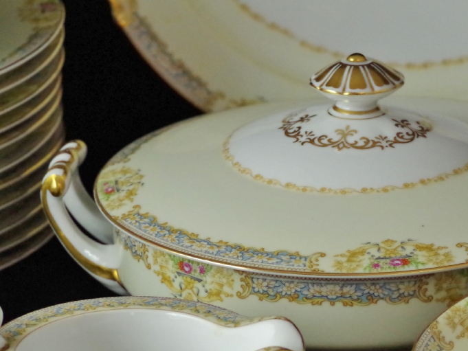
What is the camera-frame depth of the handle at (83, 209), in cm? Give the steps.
Opposite edges: (68, 142), (119, 294)
Actual size across the line of sight ≈ 7.2 cm
Size in the image = sqrt((119 - 68)^2 + (294 - 142)^2) = 160 px
Focal length ≈ 2990 px
Distance = focal length * actual size / size in the image = 2990 * 7.2 / 160 = 134.6 cm
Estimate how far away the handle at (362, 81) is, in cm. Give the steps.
Opposite edges: (309, 82), (404, 82)
Actual size across the line of sight ≈ 4.1 cm
Size in the image = 404 - 309 = 95 px
Distance = focal length * actual size / size in the image = 2990 * 4.1 / 95 = 129.0 cm
